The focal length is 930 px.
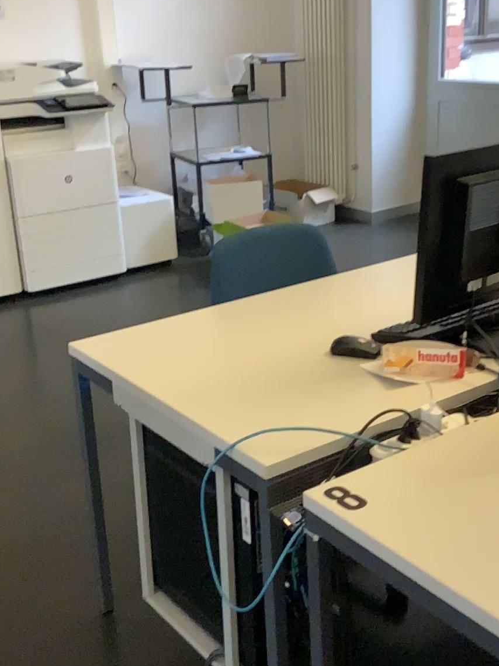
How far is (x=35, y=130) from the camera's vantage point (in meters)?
4.86

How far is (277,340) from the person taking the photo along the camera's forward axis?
213 cm

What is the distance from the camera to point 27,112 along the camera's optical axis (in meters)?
4.84

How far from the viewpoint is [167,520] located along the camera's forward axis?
2.05 m

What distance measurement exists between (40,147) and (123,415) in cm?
319

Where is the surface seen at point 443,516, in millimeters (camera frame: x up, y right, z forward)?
(-276, 293, 1406)

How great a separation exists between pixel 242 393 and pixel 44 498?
1309mm

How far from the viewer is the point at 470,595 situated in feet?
4.03

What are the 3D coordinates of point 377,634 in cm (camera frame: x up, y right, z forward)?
(-73, 31, 226)

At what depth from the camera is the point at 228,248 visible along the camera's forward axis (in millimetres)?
2617

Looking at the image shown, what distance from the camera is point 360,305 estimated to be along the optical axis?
234cm

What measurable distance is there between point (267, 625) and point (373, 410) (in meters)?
0.49

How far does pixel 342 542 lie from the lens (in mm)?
1423

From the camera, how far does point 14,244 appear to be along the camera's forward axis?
490 centimetres

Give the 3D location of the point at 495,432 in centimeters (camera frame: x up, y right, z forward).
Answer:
(-18, 44, 165)
